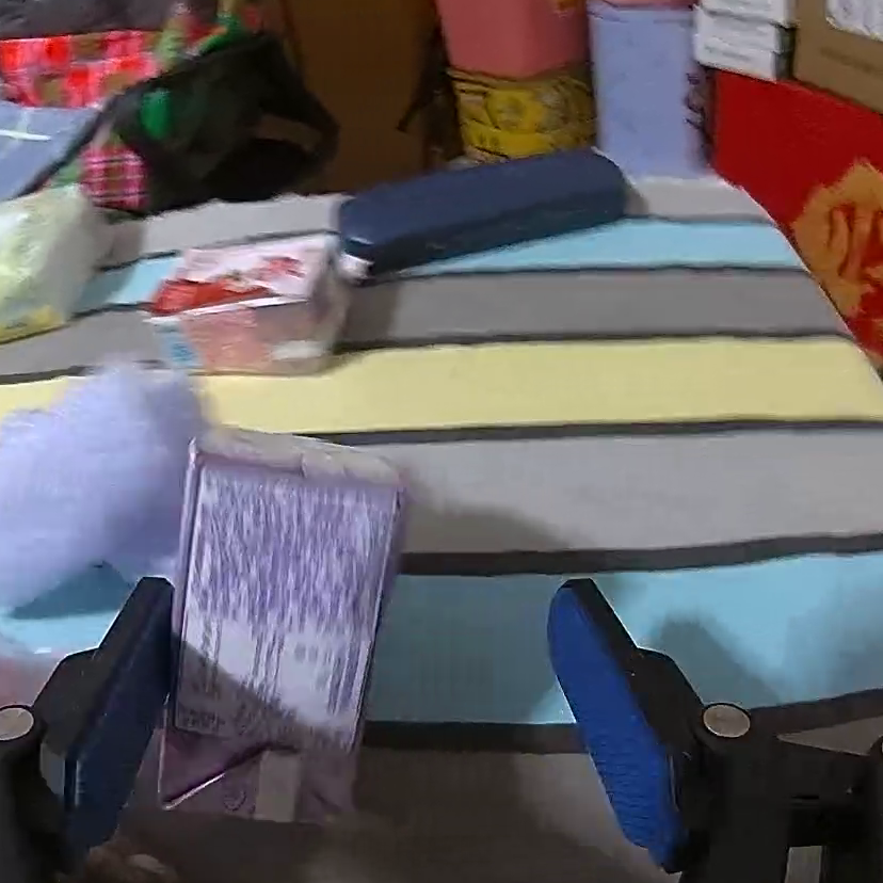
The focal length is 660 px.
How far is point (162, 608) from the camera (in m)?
0.10
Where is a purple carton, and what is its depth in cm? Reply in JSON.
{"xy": [289, 530], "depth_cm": 10.5}
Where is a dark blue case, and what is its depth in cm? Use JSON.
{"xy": [455, 212], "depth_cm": 29.6}
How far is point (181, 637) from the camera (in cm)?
10.4
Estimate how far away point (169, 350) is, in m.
0.26
